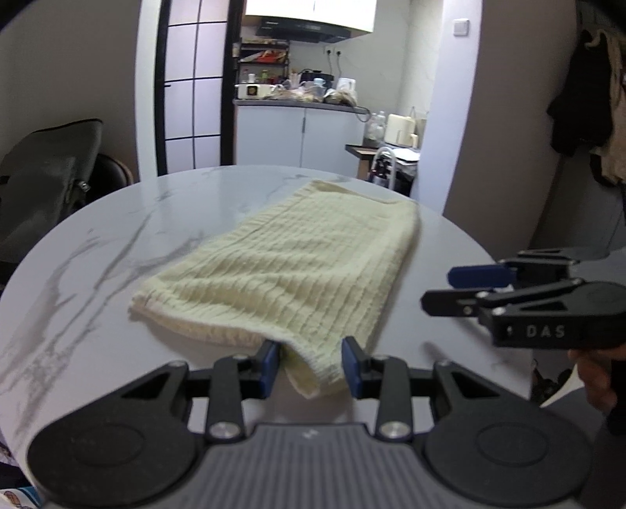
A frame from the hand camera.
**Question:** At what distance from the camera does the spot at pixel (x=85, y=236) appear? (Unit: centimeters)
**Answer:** 26.2

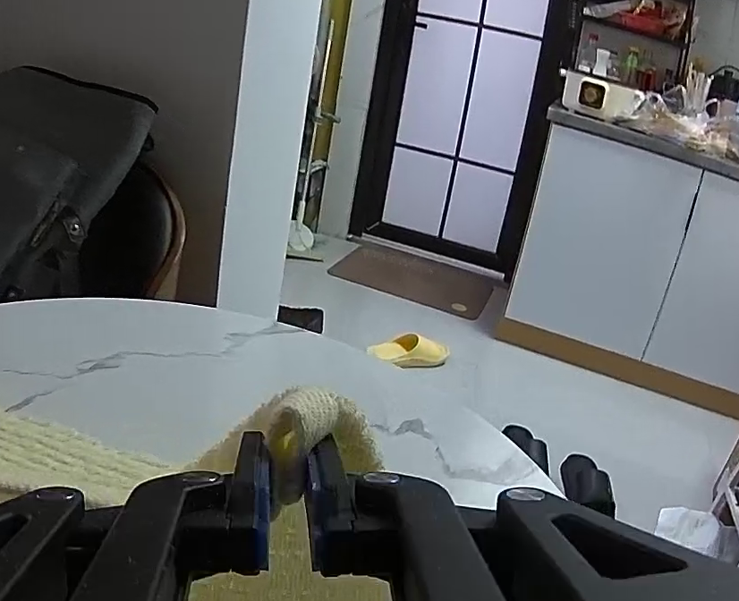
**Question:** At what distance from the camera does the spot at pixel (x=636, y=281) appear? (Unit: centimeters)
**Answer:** 196.8

